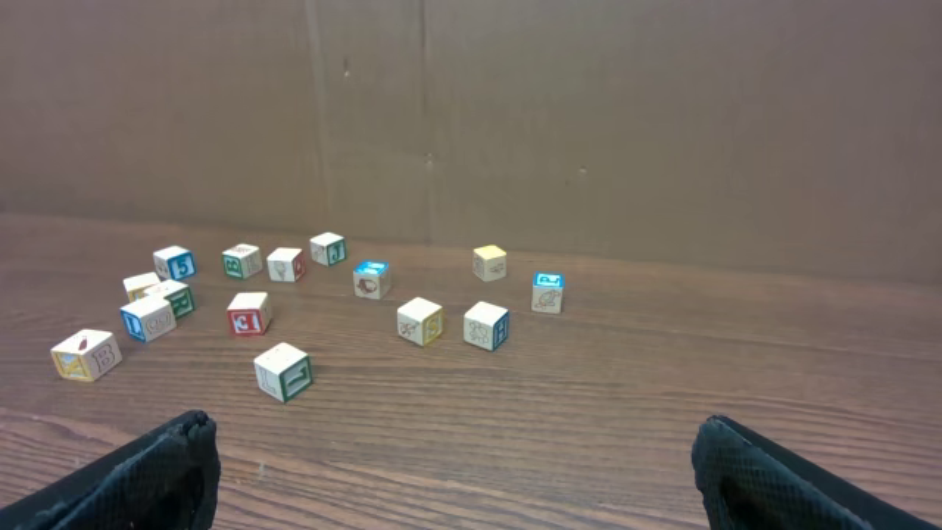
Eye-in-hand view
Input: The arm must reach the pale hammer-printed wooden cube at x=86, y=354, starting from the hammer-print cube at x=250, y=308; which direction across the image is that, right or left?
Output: left
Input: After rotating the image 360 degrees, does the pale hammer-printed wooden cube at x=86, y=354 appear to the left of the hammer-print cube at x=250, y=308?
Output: yes
